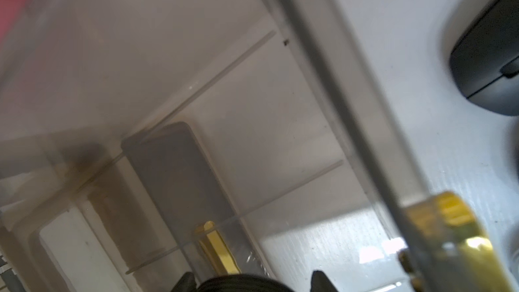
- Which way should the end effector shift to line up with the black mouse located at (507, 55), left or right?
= right
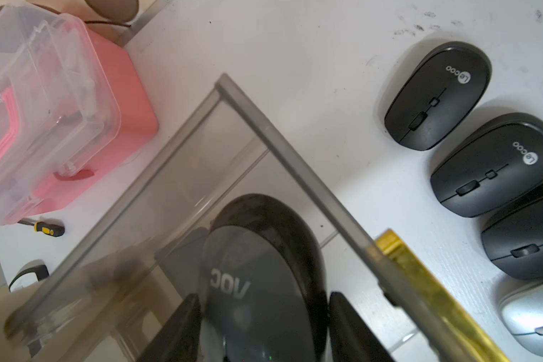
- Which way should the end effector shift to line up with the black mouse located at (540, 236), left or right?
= right
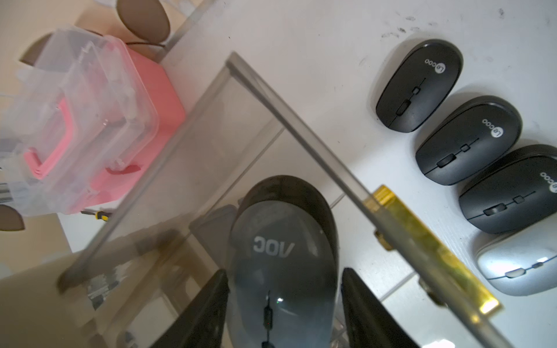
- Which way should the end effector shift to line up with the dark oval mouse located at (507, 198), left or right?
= right
